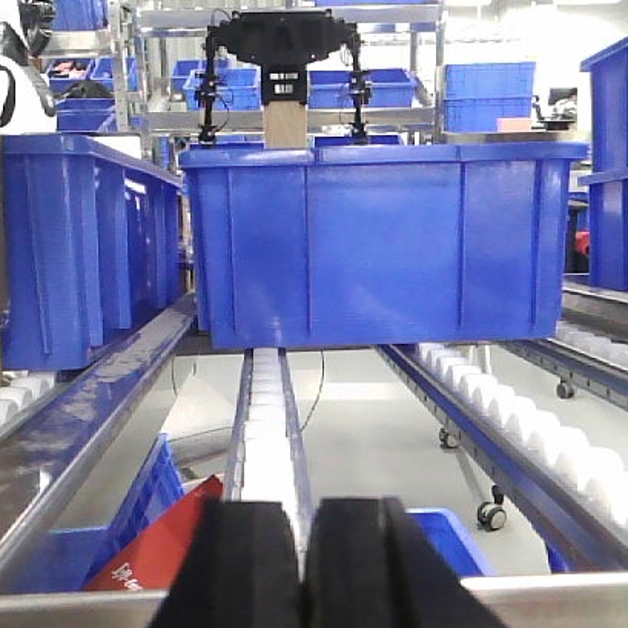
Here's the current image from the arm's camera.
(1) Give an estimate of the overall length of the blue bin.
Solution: about 33.0 cm
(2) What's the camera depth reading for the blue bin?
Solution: about 66.1 cm
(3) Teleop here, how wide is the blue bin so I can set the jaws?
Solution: about 17.4 cm
